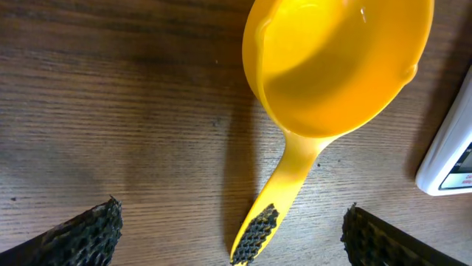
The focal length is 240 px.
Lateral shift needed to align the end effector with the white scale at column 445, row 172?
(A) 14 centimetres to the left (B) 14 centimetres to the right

B

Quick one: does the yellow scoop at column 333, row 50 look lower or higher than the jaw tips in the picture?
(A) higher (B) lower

A

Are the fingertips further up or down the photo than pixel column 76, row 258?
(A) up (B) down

A

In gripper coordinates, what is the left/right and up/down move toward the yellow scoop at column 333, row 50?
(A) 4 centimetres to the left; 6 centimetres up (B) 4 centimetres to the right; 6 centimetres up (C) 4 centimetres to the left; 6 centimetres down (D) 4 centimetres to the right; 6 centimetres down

B

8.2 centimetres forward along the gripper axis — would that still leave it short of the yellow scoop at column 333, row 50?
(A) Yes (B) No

B

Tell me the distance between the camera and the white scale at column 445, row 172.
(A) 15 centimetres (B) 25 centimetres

A

